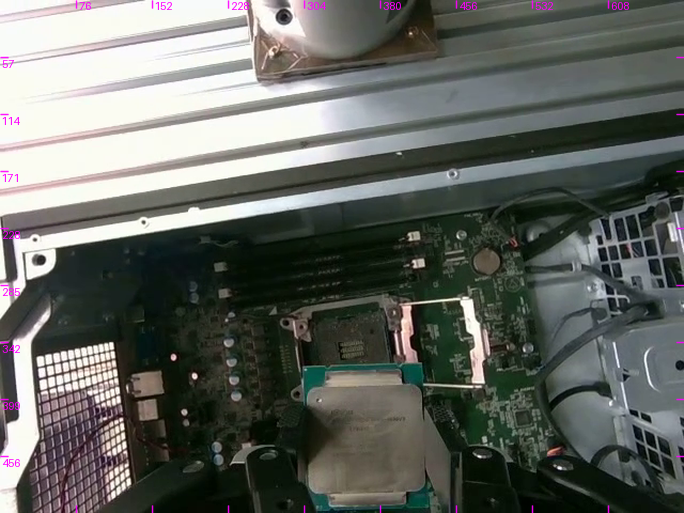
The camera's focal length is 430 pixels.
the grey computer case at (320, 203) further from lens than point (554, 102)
no
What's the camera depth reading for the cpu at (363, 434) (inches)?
Somewhere near 6.1 inches.
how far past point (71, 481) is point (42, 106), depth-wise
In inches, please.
Approximately 5.6 inches.
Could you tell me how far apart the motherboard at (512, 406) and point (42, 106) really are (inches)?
18.6 inches
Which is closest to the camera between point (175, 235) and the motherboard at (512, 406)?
Pretty sure it's point (175, 235).
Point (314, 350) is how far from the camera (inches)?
Close to 12.8 inches.
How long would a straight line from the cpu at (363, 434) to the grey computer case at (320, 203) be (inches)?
My estimate is 3.8 inches.
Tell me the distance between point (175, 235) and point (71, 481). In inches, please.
roughly 5.9 inches
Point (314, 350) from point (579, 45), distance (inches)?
They're about 13.5 inches apart.
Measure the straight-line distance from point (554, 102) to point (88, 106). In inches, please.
16.1 inches
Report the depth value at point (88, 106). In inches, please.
The depth is 14.7 inches.
